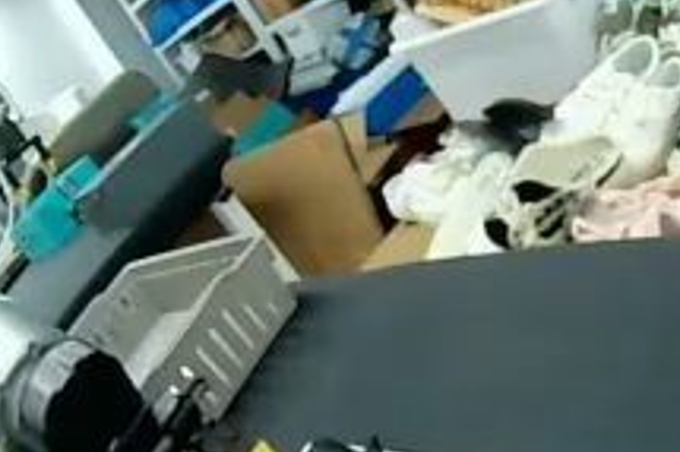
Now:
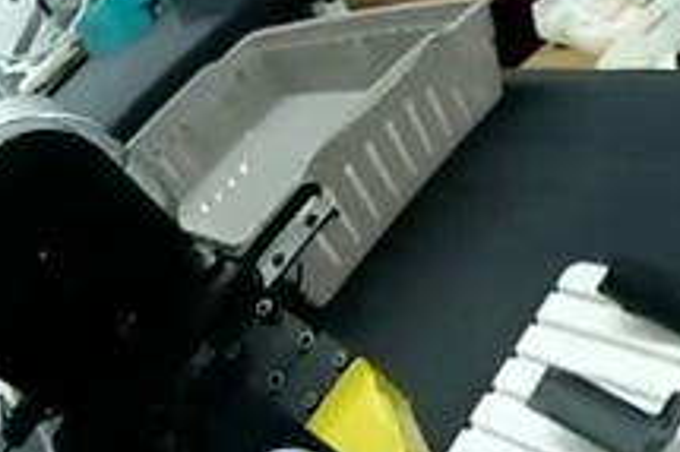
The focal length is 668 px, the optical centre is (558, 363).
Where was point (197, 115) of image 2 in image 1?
[93, 339]
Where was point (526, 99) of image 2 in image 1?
[310, 307]
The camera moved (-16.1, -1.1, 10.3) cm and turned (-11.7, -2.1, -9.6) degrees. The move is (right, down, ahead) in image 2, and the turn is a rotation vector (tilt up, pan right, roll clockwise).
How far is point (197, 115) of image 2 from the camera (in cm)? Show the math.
In image 1: (93, 339)
Lens distortion: too large to triangulate
Depth by eye ≈ 56.3 cm
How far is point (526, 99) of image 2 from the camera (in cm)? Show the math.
In image 1: (310, 307)
Lens distortion: too large to triangulate
Depth by eye ≈ 45.6 cm
